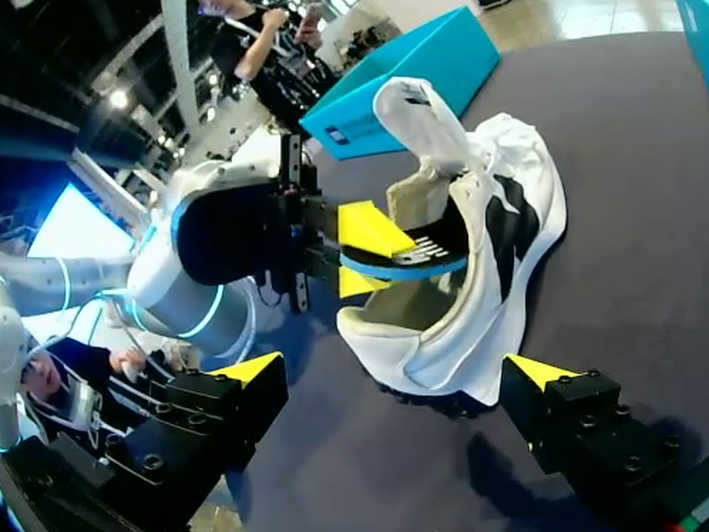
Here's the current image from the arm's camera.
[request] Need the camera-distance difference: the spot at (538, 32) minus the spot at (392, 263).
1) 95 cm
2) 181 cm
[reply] 2
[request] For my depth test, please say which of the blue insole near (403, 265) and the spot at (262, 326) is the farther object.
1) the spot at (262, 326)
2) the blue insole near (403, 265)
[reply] 1
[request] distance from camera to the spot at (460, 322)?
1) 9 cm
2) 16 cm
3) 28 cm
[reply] 2
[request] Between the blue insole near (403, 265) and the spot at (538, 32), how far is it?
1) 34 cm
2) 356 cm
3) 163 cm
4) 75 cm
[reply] 2
